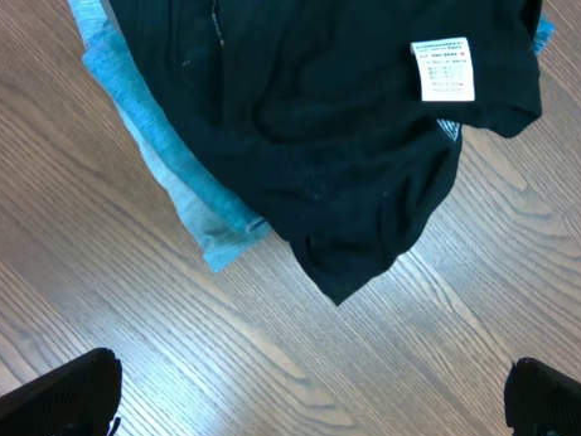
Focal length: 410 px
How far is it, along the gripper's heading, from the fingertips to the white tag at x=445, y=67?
Roughly 129mm ahead of the tips.
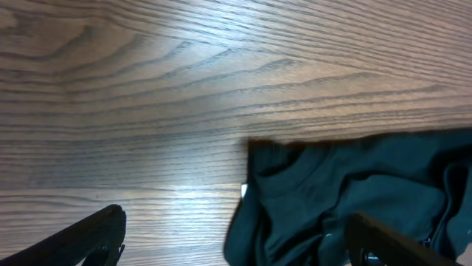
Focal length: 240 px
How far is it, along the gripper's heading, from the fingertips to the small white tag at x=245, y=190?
Roughly 117mm ahead of the tips.
